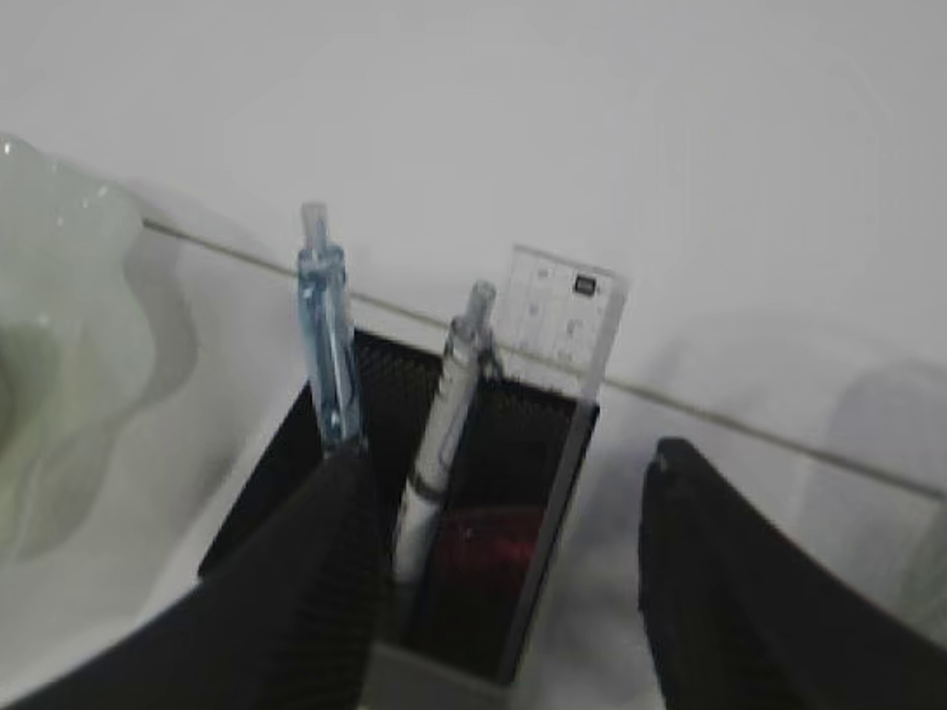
For this frame, decide whether the end effector is aligned with the blue-grey pen at (323, 279) to within 0.02 m. Write 1 for yes and 0 for no. Answer: 0
Tell me how much farther the gripper must advance to line up with the silver pen at (470, 332). I need it in metres. No need to be exact. Answer: 0.08 m
How far is the blue-grey pen at (323, 279) from where the picture was taken in metres? No need to be exact. Answer: 0.20 m
